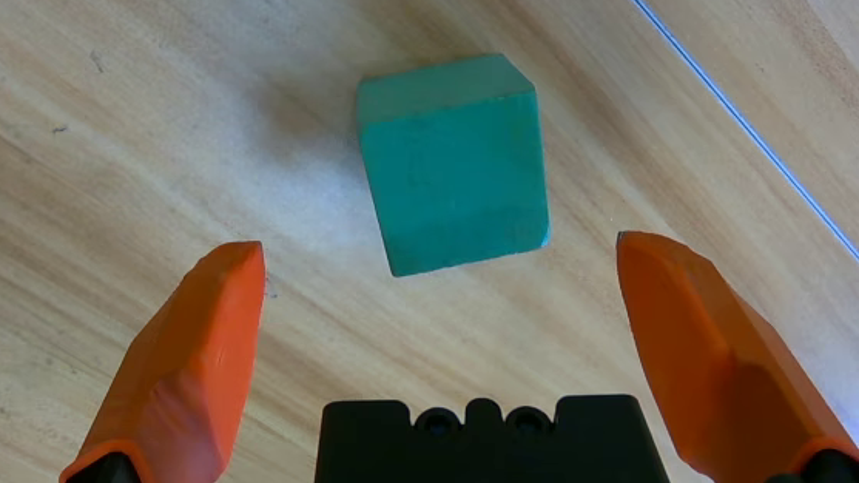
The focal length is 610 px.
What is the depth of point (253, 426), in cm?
22.5
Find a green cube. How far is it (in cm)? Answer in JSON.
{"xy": [452, 164], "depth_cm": 13.8}
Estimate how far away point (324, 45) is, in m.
0.163
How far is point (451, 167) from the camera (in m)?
0.138
